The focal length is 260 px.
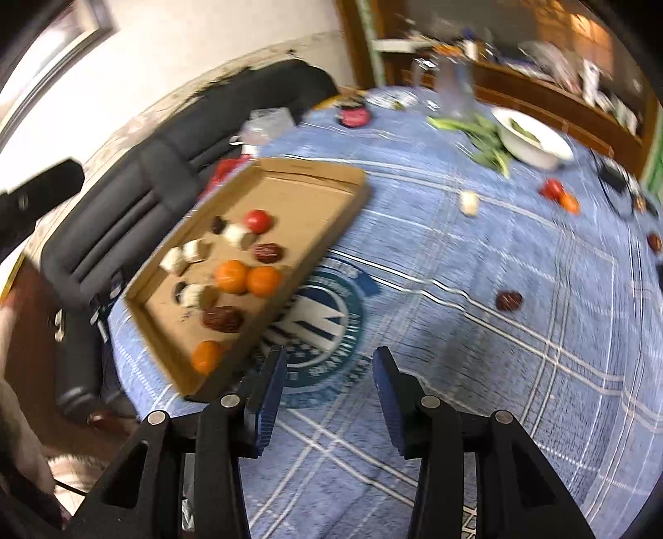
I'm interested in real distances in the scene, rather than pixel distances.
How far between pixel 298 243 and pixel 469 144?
0.332m

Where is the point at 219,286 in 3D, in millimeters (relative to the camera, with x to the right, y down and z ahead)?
(-112, 0, 250)

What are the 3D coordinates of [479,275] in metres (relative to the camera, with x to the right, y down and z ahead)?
(0.145, -0.009, 0.212)

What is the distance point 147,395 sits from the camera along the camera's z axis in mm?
212

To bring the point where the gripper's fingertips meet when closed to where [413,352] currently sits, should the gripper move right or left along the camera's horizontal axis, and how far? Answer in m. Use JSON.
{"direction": "right", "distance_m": 0.068}

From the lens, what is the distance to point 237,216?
1.129ft

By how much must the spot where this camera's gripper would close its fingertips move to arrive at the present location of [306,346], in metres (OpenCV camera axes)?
(-0.020, 0.016, 0.088)

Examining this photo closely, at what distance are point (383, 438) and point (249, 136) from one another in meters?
0.879

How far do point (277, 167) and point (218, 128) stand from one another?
2.807 ft

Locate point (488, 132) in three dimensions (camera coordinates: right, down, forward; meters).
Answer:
(0.281, -0.267, 0.319)

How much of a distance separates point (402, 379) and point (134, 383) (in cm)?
30.6

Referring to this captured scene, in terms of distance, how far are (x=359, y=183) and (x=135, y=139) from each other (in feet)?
3.769

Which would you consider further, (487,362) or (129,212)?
(129,212)

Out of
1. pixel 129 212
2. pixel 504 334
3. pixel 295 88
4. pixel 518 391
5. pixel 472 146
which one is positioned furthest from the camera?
pixel 295 88

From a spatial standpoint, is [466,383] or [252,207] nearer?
[466,383]

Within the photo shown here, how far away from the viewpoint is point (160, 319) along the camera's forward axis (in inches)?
10.70

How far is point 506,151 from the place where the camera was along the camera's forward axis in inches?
11.68

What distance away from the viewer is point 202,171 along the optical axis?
3.074 feet

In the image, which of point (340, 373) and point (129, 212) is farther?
point (129, 212)

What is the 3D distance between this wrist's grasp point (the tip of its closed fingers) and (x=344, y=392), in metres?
0.076

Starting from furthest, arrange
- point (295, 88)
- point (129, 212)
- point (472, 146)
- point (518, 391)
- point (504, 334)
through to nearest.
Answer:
point (295, 88), point (129, 212), point (472, 146), point (504, 334), point (518, 391)

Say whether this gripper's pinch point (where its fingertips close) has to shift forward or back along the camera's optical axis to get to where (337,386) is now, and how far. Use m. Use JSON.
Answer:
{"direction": "forward", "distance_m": 0.062}

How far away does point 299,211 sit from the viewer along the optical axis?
0.315 metres

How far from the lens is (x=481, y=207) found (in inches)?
9.82

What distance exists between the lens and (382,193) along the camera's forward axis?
0.993ft

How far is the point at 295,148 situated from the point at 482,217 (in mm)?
312

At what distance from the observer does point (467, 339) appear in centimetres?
18.5
